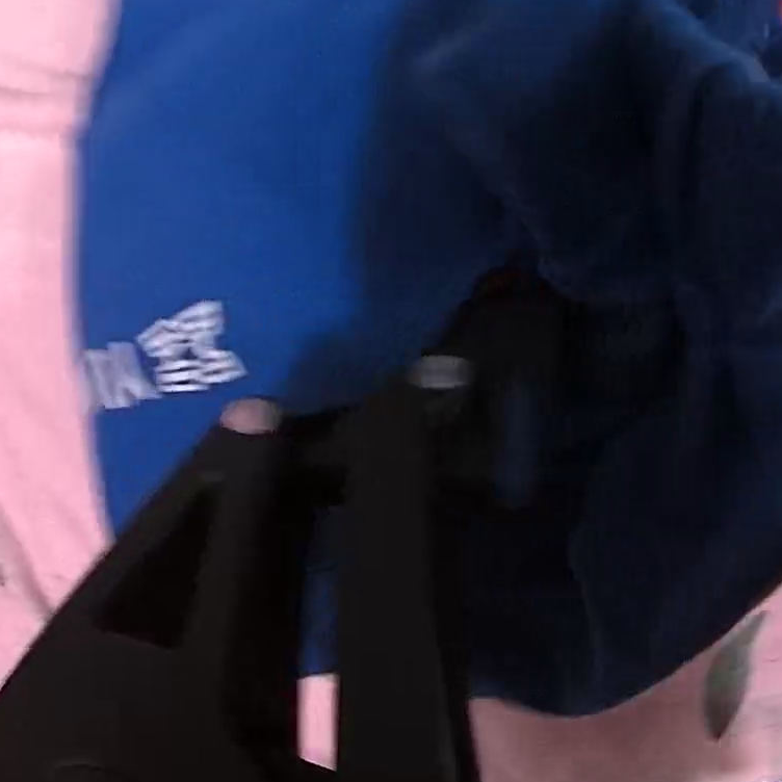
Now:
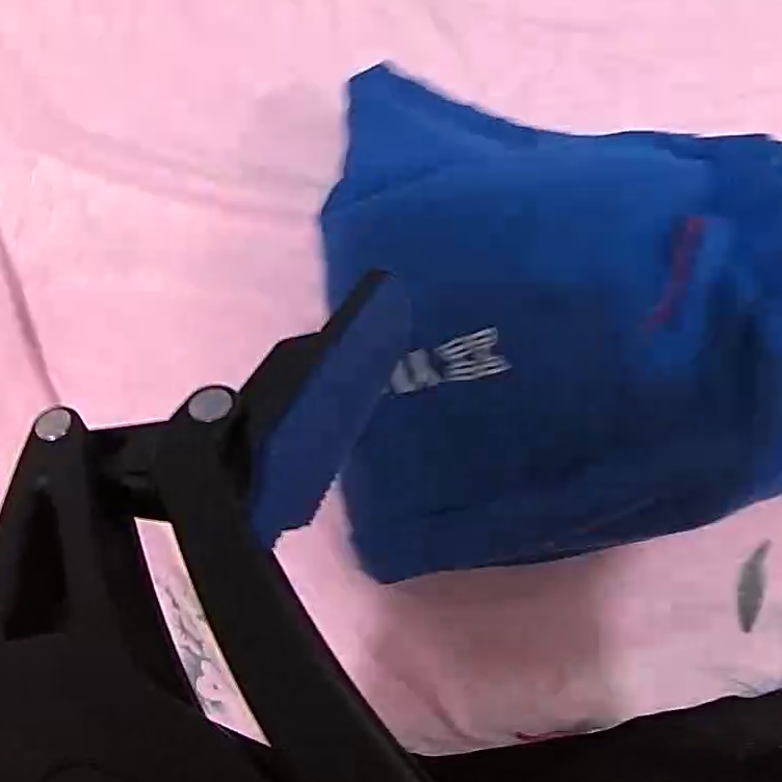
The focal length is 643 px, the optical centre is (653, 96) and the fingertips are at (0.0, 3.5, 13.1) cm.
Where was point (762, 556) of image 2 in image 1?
[751, 636]
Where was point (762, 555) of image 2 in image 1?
[751, 635]
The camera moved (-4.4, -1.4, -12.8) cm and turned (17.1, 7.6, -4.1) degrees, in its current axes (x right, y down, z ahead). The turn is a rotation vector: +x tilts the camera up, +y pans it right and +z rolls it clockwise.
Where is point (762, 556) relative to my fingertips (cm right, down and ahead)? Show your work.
Same point in image 1: (751, 636)
Lens distortion: too large to triangulate
Depth ≈ 20.5 cm
Right of the camera ≈ 4.4 cm
Down from the camera ≈ 18.4 cm
From the fingertips = (right, down, depth) - fingertips = (4.4, 18.4, 20.5) - (0.0, 3.5, 13.1) = (4.4, 14.9, 7.4) cm
Would closing now pinch that exact spot? no
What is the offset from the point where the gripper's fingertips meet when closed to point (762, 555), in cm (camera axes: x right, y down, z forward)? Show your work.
Same point in image 1: (751, 635)
Lens distortion: too large to triangulate
Depth ≈ 20.5 cm
Right of the camera ≈ 4.3 cm
Down from the camera ≈ 18.3 cm
From the fingertips = (right, down, depth) - fingertips = (4.3, 18.3, 20.5) - (0.0, 3.5, 13.1) = (4.3, 14.8, 7.4) cm
Would closing now pinch that exact spot? no
